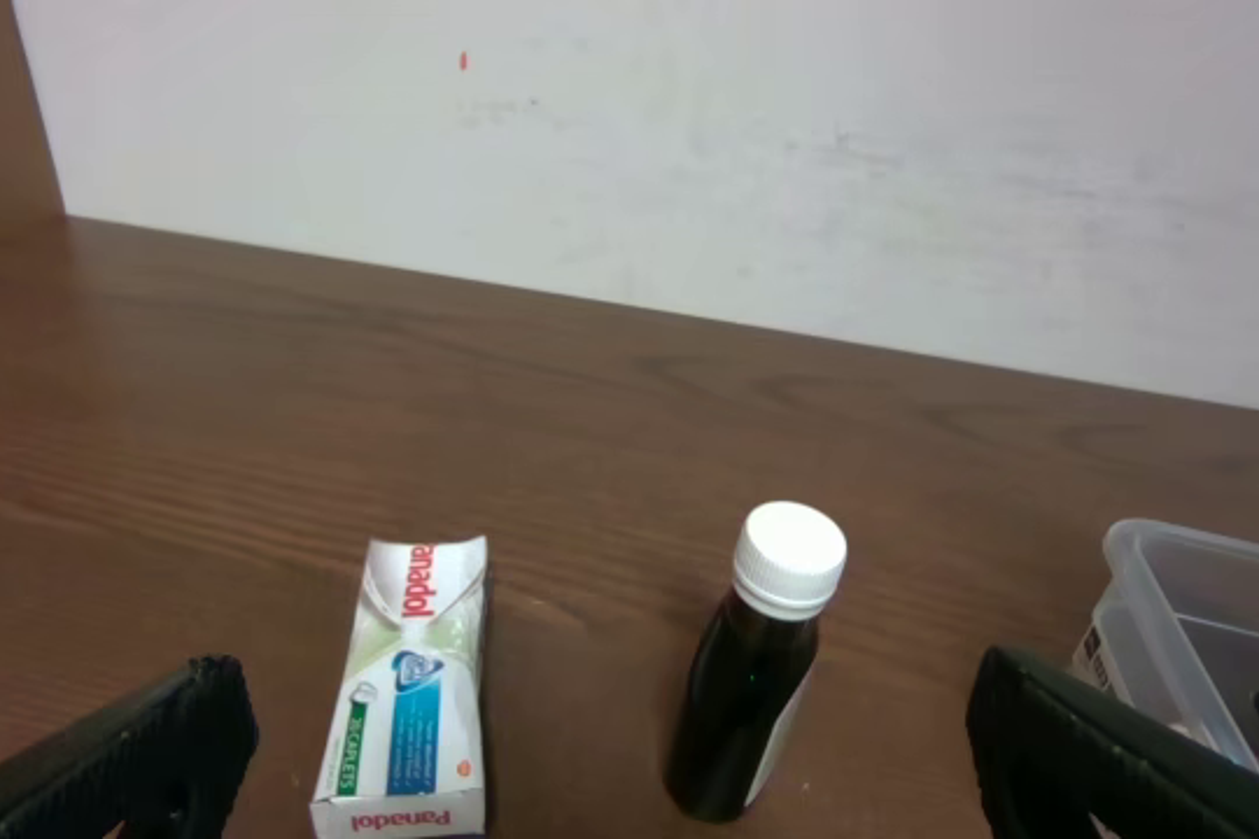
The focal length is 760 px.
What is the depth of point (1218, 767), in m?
0.063
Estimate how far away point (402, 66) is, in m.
0.581
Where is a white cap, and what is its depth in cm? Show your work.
Location: (791, 544)
Opposite edges: (769, 617), (806, 506)
Size in pixels = sqrt((806 - 769)^2 + (617 - 506)^2) = 117 px
Actual size ≈ 3.5 cm
Depth = focal length * actual size / size in pixels = 760 * 3.5 / 117 = 22.7 cm
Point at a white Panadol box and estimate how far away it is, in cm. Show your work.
Location: (404, 756)
Opposite edges: (340, 686), (477, 688)
Size in pixels = sqrt((477 - 340)^2 + (688 - 686)^2) = 137 px
Actual size ≈ 4.6 cm
Depth = focal length * actual size / size in pixels = 760 * 4.6 / 137 = 25.5 cm
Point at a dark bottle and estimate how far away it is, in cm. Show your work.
Location: (756, 653)
Opposite edges: (702, 644), (804, 682)
Size in pixels = sqrt((804 - 702)^2 + (682 - 644)^2) = 109 px
Actual size ≈ 3.2 cm
Depth = focal length * actual size / size in pixels = 760 * 3.2 / 109 = 22.3 cm
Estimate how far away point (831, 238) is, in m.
0.583
